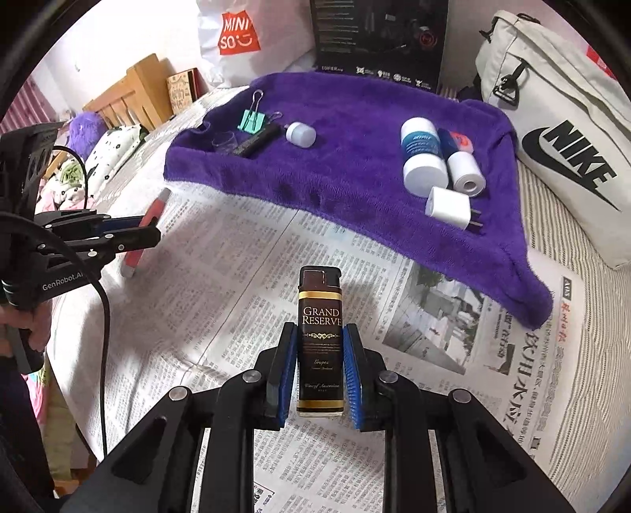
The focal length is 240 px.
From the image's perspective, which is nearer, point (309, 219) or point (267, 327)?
point (267, 327)

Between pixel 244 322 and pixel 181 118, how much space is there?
16.18 inches

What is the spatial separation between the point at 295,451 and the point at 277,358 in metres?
0.07

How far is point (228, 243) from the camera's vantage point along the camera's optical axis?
0.19 m

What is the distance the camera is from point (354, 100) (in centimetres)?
25.5

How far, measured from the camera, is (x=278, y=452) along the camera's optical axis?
0.363ft

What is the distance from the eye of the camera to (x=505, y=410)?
105mm

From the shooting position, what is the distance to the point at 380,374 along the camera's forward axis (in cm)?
7.9

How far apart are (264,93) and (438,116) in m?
0.23

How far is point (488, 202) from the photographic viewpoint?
0.17m

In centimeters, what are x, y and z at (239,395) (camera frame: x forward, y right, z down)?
(6.7, -2.6, 4.1)

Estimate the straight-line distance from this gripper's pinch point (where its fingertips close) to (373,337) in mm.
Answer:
35

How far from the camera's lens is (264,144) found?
227mm

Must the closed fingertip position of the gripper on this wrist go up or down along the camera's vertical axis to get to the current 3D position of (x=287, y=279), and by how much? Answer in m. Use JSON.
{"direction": "up", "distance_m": 0.029}

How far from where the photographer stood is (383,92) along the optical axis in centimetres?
23.6

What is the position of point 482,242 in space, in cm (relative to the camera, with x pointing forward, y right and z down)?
(12.2, 9.8, -1.6)

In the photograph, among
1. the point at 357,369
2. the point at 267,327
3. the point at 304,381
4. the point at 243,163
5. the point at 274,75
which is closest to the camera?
the point at 357,369

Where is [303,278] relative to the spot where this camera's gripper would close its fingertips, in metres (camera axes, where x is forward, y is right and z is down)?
(0.001, -0.011, -0.031)

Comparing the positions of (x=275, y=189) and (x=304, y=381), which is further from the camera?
(x=275, y=189)

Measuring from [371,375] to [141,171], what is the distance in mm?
377

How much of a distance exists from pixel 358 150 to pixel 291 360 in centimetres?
19.7

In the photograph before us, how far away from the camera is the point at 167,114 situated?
622 mm

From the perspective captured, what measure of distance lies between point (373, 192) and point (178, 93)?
86.0 centimetres

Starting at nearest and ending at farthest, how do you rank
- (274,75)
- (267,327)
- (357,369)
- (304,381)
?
1. (357,369)
2. (304,381)
3. (267,327)
4. (274,75)

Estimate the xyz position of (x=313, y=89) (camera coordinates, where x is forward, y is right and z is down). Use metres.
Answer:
(0.267, -0.010, -0.244)

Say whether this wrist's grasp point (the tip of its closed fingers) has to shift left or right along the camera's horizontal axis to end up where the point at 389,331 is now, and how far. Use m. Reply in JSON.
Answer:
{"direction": "right", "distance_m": 0.042}
